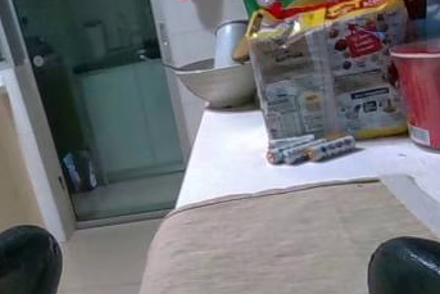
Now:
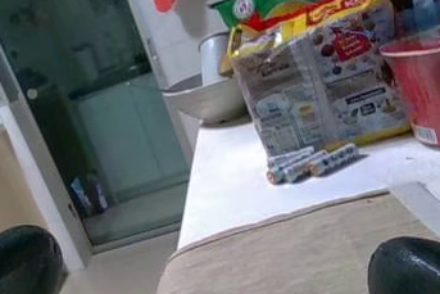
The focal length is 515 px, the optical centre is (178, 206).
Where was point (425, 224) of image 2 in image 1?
[408, 208]
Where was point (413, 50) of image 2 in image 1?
[420, 53]
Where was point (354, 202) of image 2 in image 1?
[346, 185]
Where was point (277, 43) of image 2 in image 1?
[295, 31]
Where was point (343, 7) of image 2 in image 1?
[361, 6]
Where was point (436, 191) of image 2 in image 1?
[423, 185]
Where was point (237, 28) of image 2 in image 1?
[259, 13]
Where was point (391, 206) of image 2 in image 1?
[380, 191]
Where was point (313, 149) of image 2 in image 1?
[314, 137]
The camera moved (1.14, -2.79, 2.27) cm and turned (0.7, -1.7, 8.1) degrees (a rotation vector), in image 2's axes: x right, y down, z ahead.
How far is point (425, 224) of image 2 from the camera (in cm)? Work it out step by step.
In image 1: (408, 208)
Lens distortion: small
With the camera's turn undone = (408, 208) rotated by (-0.7, 1.7, -8.1) degrees = (425, 180)
Parallax in y = 180 - 224 = -44 px
Pixels from centre = 180 - 206 = -26 px
Depth = (focal length * move down - pixels from centre * move ahead) / parallax = (515 * (-2.79) - (-26) * 2.27) / (-44) = (-1436.85 - (-59.02)) / (-44) = -1377.83 / (-44) = 31.3 cm
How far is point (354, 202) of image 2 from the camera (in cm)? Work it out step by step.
In image 1: (346, 185)
Lens distortion: small
With the camera's turn undone = (346, 185) rotated by (-0.7, 1.7, -8.1) degrees = (359, 166)
Parallax in y = 166 - 202 = -36 px
Pixels from centre = 166 - 206 = -40 px
Depth = (focal length * move down - pixels from centre * move ahead) / parallax = (515 * (-2.79) - (-40) * 2.27) / (-36) = (-1436.85 - (-90.8)) / (-36) = -1346.05 / (-36) = 37.4 cm
